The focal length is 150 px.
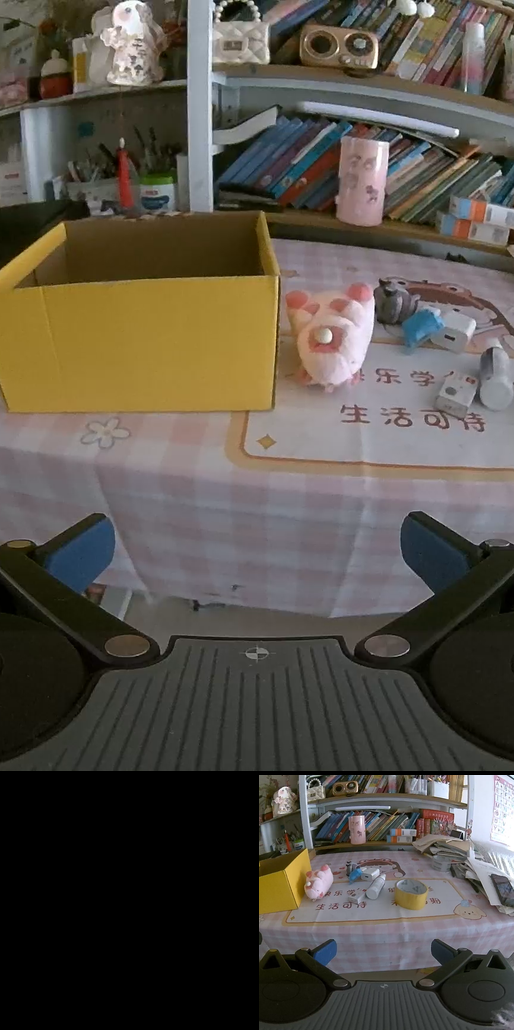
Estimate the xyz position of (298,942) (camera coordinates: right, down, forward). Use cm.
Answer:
(-21.4, 9.8, 30.3)

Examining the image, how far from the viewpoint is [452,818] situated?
747mm

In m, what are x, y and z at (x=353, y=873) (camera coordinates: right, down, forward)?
(-0.104, -0.094, 0.451)

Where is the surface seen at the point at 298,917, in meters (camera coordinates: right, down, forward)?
(-0.223, 0.037, 0.323)

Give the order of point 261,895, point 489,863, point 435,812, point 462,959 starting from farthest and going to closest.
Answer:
1. point 435,812
2. point 489,863
3. point 261,895
4. point 462,959

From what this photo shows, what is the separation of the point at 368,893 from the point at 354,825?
20.07 inches

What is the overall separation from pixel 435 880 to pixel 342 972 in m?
0.423

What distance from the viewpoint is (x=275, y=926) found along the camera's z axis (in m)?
0.291

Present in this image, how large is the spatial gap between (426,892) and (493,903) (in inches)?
7.98

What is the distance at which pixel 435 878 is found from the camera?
499 millimetres

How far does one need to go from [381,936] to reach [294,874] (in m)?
0.288

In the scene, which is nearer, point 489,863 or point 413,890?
point 413,890

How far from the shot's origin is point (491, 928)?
306mm

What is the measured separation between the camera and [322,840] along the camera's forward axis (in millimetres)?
776

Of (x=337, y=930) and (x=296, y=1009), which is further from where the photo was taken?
(x=337, y=930)

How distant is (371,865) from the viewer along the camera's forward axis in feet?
1.922

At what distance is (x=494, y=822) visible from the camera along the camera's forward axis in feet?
2.905

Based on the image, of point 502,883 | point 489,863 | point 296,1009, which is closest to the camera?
point 296,1009

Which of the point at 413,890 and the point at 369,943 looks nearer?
the point at 369,943

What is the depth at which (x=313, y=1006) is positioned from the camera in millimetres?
38

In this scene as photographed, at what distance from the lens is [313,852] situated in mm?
717

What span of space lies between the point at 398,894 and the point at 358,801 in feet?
2.343

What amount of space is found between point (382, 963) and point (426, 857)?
1.846 feet
